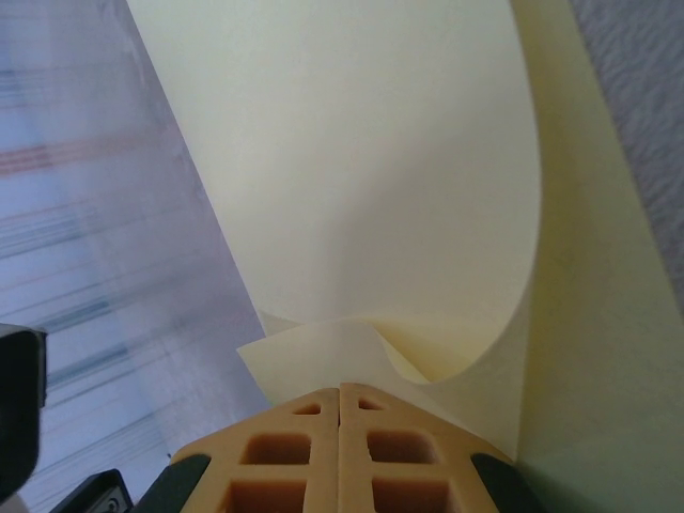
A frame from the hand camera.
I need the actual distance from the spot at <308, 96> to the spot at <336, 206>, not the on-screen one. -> about 0.8 inches
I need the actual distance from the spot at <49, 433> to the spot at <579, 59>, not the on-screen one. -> about 27.9 inches
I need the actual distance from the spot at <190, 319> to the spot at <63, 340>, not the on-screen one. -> about 18.9 inches
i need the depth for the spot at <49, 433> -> about 21.9 inches
